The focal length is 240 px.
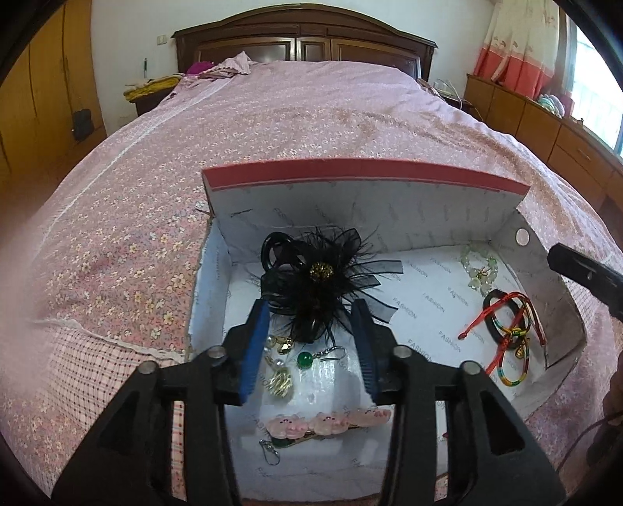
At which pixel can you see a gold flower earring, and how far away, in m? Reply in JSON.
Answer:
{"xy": [279, 382], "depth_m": 0.126}

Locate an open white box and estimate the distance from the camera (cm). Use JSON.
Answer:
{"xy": [409, 230], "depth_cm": 18.4}

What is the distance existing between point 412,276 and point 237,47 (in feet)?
6.086

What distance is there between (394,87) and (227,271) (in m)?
1.235

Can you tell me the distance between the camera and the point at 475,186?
0.150 metres

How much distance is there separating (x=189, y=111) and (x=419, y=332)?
2.581 feet

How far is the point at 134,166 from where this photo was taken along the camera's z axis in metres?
0.314

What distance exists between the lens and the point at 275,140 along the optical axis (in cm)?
36.0

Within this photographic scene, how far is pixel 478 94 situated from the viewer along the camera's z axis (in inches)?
55.60

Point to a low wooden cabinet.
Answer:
(545,129)

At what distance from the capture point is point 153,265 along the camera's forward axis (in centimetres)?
17.6

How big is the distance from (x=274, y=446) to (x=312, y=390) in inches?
1.66

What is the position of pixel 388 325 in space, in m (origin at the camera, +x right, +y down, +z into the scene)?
(0.056, 0.053, 0.152)

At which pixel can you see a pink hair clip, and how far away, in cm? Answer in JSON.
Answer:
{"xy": [327, 422], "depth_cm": 10.2}

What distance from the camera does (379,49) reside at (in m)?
1.279

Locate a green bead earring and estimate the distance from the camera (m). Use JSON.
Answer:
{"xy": [306, 359], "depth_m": 0.131}

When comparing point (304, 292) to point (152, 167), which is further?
point (152, 167)

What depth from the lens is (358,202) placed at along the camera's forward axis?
15.6cm

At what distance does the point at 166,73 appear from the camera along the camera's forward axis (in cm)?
125.4

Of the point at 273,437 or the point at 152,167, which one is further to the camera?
the point at 152,167

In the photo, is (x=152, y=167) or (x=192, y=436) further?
(x=152, y=167)

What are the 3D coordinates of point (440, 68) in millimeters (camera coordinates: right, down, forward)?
(1178, -1601, 1424)
